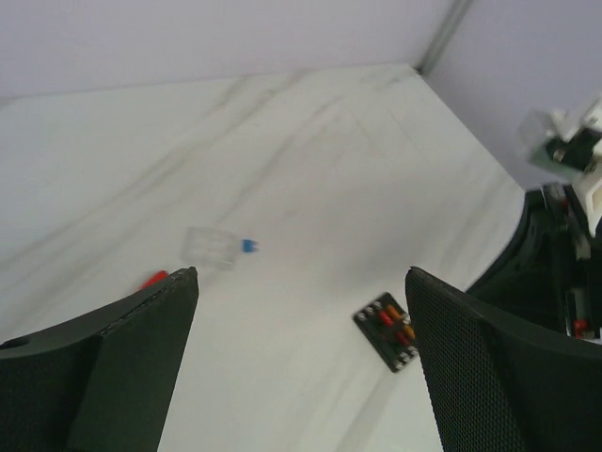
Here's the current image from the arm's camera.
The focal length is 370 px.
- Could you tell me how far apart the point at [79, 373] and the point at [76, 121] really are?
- About 57.5 centimeters, straight-line.
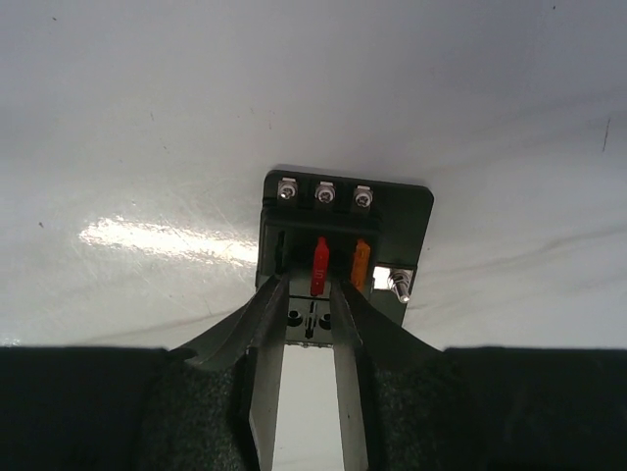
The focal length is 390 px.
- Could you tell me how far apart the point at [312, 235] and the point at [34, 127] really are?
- About 11.5 centimeters, straight-line.
